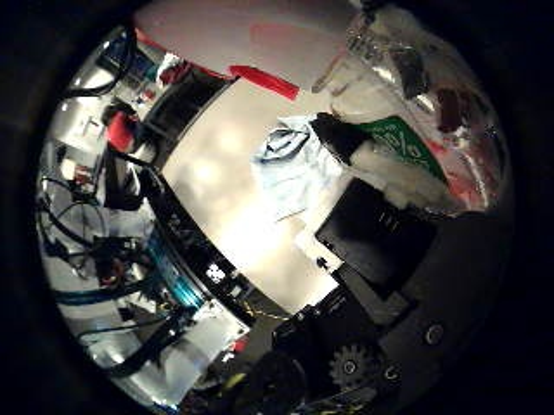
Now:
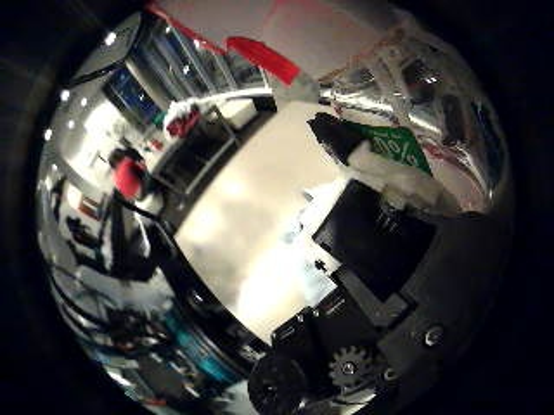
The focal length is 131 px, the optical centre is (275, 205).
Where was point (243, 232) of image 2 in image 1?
[220, 157]
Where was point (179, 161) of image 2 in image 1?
[171, 110]
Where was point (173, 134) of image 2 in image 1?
[166, 82]
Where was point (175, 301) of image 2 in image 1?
[157, 225]
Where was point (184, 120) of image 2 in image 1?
[177, 67]
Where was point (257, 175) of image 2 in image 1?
[239, 108]
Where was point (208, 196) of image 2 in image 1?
[194, 129]
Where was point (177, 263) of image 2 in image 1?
[166, 201]
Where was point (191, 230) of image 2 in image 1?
[176, 161]
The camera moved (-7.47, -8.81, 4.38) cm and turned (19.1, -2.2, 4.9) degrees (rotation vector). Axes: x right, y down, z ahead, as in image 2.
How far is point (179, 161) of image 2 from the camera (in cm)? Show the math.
Match in image 1: (171, 110)
Lens distortion: too large to triangulate
Depth ~ 194.4 cm
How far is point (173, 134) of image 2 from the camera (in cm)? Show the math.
Match in image 1: (166, 82)
Lens distortion: too large to triangulate
Depth ~ 101.1 cm
